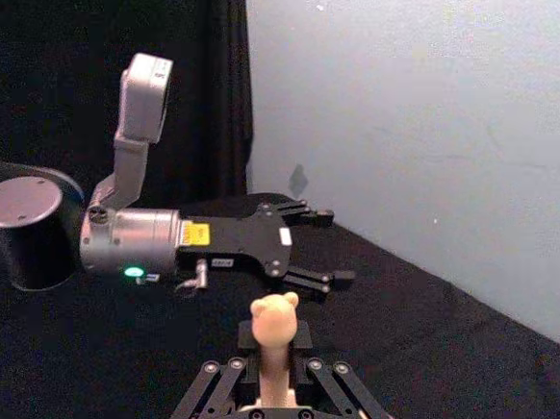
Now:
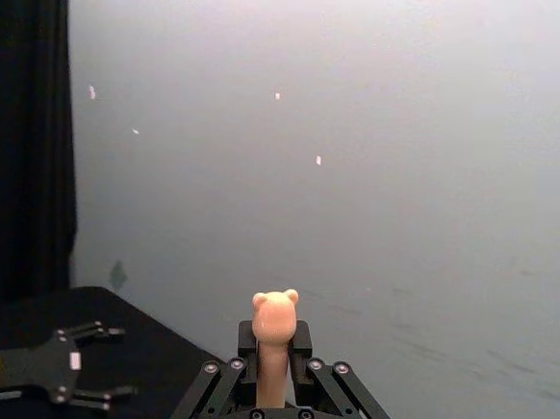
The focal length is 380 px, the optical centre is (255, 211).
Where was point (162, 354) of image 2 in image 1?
[355, 258]
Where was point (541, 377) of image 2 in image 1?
out of view
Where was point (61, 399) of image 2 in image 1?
[275, 273]
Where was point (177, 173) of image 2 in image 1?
[375, 46]
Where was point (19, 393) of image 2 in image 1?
[231, 262]
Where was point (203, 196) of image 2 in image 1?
[412, 68]
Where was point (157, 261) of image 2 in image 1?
[345, 160]
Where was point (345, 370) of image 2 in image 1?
on the gripper
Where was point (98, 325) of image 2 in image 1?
[304, 204]
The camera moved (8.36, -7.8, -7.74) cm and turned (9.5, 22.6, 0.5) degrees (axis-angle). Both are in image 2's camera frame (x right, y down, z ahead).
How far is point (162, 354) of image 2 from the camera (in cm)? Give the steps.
Match in image 1: (355, 258)
Lens distortion: small
Corrected for the turn = (355, 258) rotated by (-9.5, -22.6, -0.5) degrees = (204, 322)
Disparity in x = 204 - 162 = 42 px
Pixels from centre = 204 - 255 = -51 px
Depth = (focal length * move right - pixels from centre * move ahead) / disparity = (380 * 8.36 - (-51) * (-7.74)) / 42 = (3176.8 - 394.74) / 42 = 2782.06 / 42 = 66.2 cm
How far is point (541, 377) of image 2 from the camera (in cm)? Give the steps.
Match in image 1: out of view, so can't triangulate
Depth ~ 36.9 cm
